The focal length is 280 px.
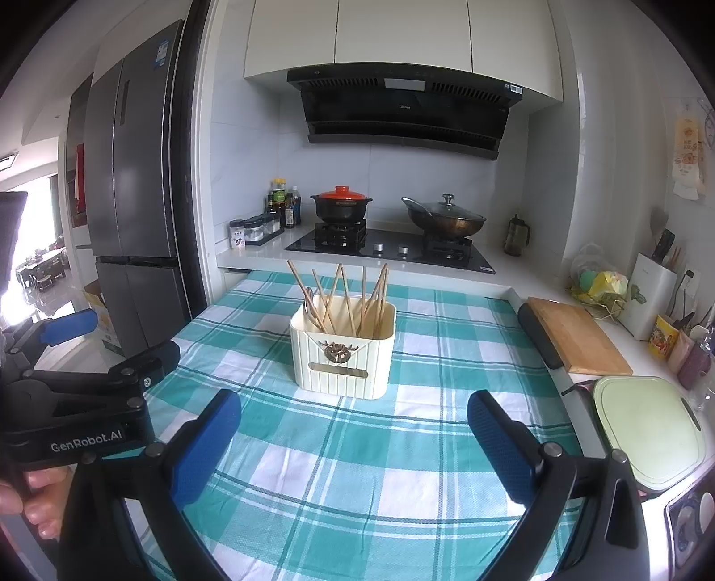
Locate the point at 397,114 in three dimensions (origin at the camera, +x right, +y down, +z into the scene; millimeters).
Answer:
(188, -825, 940)

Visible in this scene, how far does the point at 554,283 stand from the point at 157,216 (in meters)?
1.53

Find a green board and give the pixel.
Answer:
(648, 429)

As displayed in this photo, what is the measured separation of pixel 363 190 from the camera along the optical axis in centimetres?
127.5

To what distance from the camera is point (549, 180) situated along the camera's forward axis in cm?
81.8

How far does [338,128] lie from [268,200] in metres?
0.48

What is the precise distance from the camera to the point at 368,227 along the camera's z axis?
53.35 inches

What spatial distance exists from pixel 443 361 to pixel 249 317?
18.70 inches

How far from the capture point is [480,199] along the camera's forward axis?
117.4 cm

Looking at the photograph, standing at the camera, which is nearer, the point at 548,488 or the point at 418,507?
the point at 548,488

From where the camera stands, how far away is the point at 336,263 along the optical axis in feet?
2.82

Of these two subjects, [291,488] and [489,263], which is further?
[489,263]

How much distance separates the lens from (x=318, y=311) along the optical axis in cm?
50.9

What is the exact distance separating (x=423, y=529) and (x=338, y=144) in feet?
4.73

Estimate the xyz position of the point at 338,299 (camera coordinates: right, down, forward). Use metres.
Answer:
(-0.026, -0.018, 0.508)

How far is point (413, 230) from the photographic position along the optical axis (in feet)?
4.31

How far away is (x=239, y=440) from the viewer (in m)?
0.35

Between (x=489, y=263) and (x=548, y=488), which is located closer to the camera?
(x=548, y=488)

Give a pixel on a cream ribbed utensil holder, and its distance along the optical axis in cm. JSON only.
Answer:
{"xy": [343, 355], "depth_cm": 40.9}
